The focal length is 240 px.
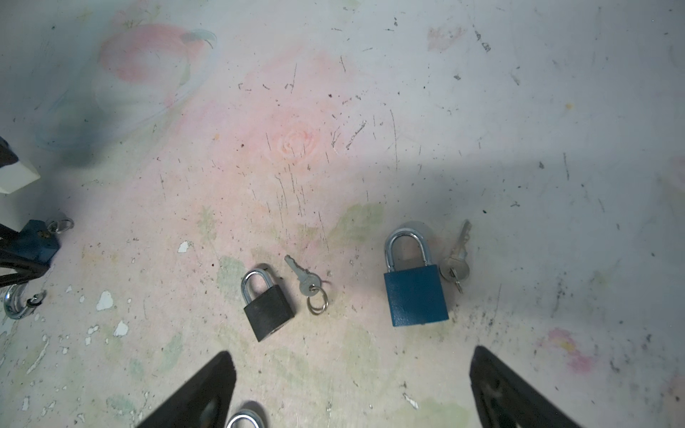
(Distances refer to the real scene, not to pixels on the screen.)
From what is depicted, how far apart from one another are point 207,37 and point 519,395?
37.5 cm

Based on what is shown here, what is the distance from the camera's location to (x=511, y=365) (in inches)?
6.19

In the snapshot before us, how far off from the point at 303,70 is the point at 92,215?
0.27m

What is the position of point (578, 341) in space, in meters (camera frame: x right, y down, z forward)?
(0.145, 0.069, 0.152)

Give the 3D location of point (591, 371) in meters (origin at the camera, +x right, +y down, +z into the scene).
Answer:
(0.150, 0.085, 0.148)

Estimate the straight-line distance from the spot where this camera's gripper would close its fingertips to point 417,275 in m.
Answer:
0.09

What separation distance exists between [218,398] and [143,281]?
0.690 feet

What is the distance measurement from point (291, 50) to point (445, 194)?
201 millimetres

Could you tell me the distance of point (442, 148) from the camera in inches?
7.51

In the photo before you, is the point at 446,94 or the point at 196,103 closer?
the point at 446,94

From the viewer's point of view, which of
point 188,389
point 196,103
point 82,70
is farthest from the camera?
point 82,70

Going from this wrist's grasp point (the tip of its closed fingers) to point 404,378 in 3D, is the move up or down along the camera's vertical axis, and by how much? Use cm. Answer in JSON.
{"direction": "down", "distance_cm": 5.1}

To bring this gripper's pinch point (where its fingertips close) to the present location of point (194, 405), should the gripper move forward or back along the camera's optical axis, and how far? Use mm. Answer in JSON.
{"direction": "back", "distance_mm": 18}

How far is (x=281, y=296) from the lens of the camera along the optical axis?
192mm

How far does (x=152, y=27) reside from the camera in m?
0.29

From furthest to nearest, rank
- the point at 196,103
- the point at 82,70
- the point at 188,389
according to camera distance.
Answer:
1. the point at 82,70
2. the point at 196,103
3. the point at 188,389

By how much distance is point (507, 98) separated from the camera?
186mm

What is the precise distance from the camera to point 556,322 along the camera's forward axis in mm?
156

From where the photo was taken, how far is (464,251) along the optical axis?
0.17 meters

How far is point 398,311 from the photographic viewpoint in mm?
165

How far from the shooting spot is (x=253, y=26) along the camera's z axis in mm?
258

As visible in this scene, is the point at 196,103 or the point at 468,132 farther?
the point at 196,103

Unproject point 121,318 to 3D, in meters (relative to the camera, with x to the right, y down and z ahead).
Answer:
(-0.219, 0.085, 0.233)

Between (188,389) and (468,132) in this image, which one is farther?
(468,132)

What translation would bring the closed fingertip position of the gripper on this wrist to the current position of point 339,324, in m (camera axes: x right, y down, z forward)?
(-0.006, 0.022, 0.092)

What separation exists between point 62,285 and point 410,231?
364 mm

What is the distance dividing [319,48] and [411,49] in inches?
3.46
